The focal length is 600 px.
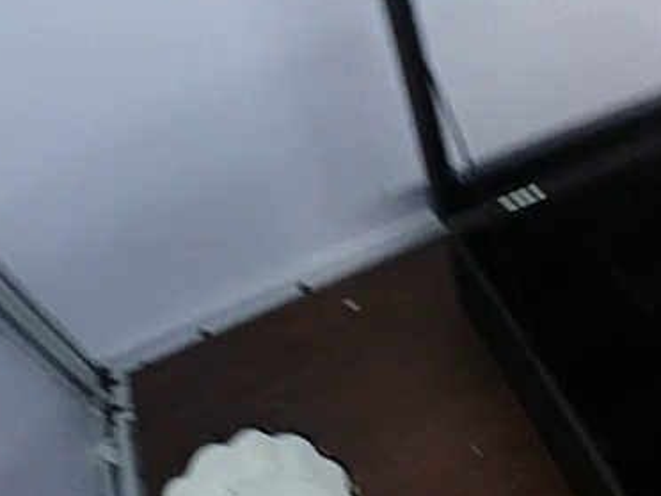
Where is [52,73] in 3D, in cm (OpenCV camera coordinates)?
(-17.7, -11.2, 34.5)

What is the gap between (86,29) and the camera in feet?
1.098

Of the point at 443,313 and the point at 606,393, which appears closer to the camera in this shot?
the point at 606,393

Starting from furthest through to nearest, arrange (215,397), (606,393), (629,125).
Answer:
(215,397)
(629,125)
(606,393)

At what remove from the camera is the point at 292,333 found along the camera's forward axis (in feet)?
1.534

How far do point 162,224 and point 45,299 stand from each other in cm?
12.1

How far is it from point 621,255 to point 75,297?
41.8 cm

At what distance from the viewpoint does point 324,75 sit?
1.328 ft

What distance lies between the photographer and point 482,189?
1.315 feet

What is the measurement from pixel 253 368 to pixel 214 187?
0.142 metres

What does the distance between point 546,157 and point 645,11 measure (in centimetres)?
13.4

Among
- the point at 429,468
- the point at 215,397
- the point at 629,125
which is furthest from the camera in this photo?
the point at 215,397

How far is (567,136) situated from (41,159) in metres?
0.370

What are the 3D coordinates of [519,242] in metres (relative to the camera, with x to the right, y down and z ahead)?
(0.128, -0.004, 0.391)

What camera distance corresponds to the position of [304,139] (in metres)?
0.435

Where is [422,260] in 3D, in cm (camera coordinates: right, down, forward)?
(7.4, 1.0, 48.1)

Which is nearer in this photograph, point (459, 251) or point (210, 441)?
point (459, 251)

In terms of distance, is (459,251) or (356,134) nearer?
(459,251)

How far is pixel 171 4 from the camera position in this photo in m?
0.342

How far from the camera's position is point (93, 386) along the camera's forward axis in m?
0.502

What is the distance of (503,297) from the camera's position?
14.76 inches

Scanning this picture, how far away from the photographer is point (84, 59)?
1.137ft

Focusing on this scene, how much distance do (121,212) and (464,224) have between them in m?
0.247
